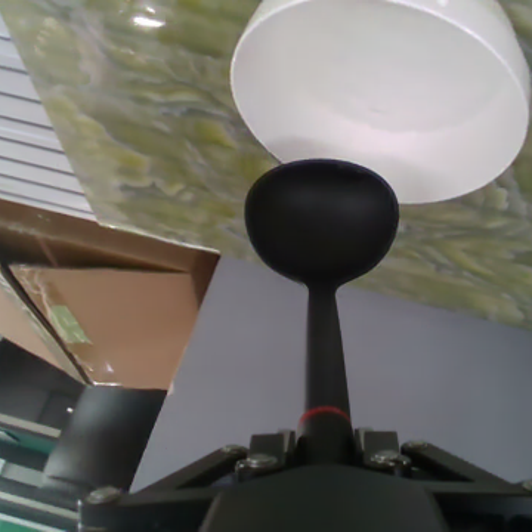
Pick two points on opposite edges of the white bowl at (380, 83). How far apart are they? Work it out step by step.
Real size: about 18.1 cm
Edges: (235, 101), (528, 101)
Size in pixels = 528 - 235 = 293 px
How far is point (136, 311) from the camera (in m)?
1.330
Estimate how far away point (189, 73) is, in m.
0.545
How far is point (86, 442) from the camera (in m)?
2.421
